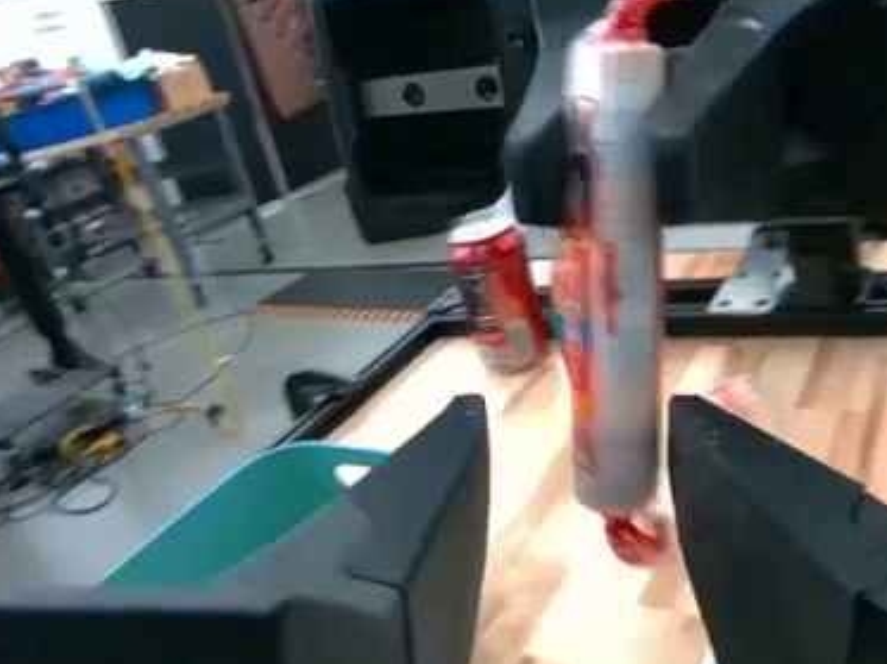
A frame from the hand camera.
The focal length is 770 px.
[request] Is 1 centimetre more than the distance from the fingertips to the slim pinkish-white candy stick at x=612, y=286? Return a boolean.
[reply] false
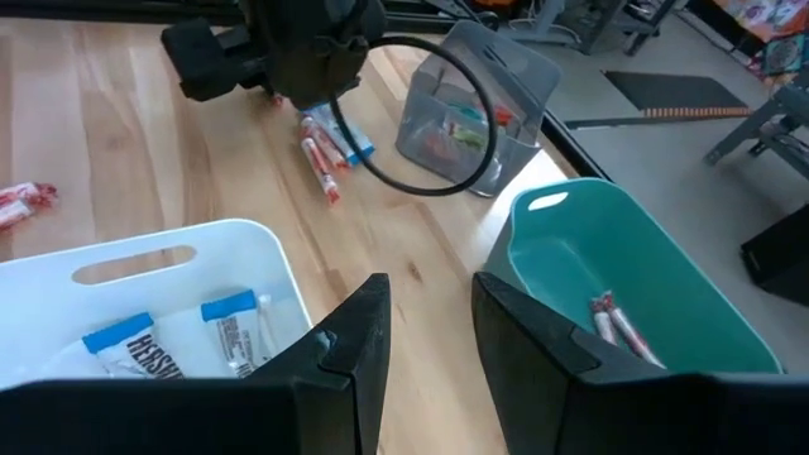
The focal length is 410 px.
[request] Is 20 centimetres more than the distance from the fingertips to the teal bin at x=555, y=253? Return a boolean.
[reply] false
